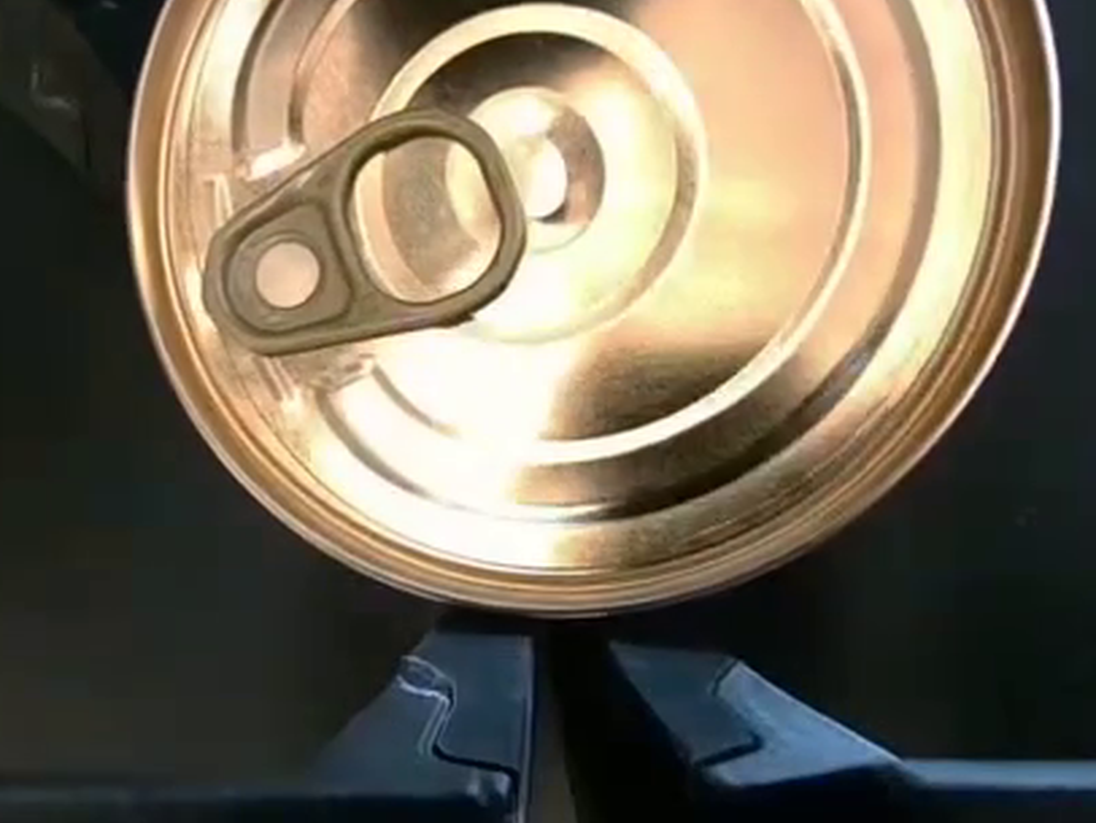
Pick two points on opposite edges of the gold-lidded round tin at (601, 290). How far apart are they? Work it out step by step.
Real size ≈ 8.7 cm
Opposite edges: (141, 290), (1024, 290)
Apparent size = 1024 - 141 = 883 px
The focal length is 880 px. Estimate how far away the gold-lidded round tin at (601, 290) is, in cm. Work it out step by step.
Distance = focal length · real size / apparent size = 880 · 8.7 / 883 = 8.7 cm
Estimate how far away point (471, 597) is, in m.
0.087
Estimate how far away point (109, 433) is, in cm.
14.9
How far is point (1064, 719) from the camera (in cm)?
11.5
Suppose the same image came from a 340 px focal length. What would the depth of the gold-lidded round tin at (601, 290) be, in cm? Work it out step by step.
Distance = focal length · real size / apparent size = 340 · 8.7 / 883 = 3.3 cm
